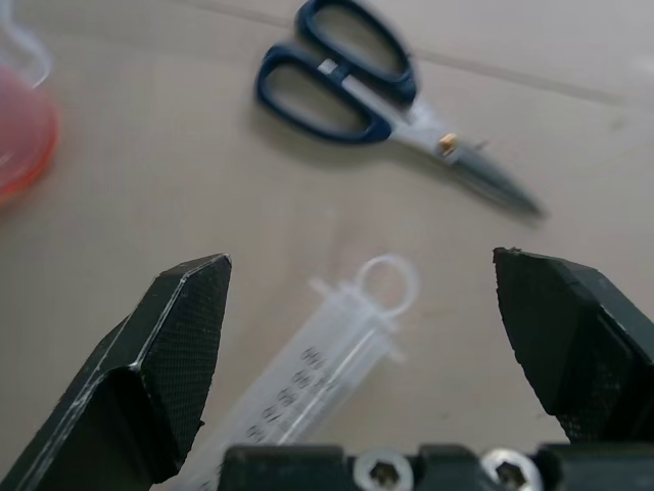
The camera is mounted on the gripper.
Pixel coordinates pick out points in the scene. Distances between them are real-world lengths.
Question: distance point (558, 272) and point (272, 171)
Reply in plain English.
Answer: The 3D distance between point (558, 272) and point (272, 171) comes to 14.4 centimeters.

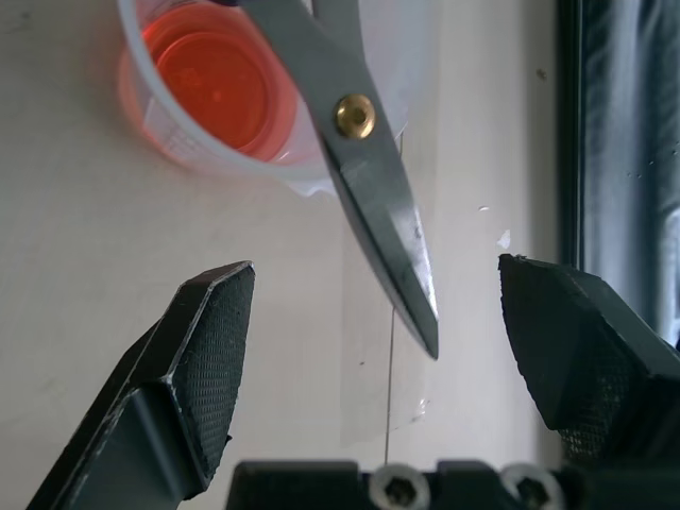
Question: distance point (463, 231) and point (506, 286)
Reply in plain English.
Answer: The 3D distance between point (463, 231) and point (506, 286) comes to 14.3 centimeters.

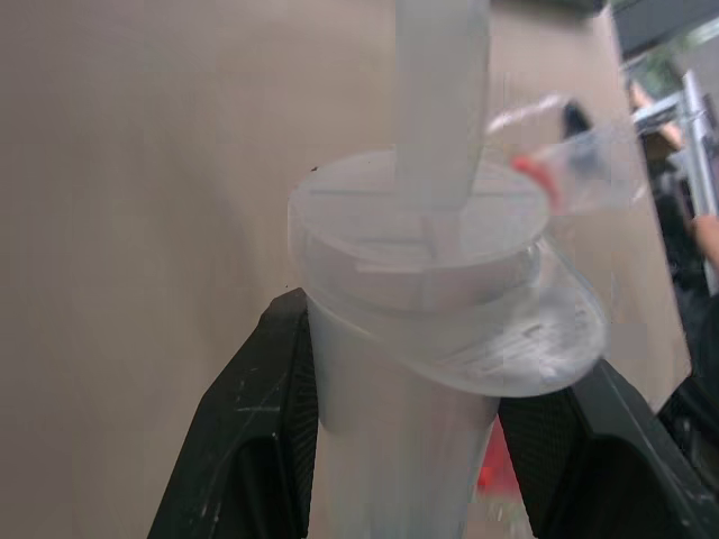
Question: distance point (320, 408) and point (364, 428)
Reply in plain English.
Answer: The 3D distance between point (320, 408) and point (364, 428) comes to 1.0 centimeters.

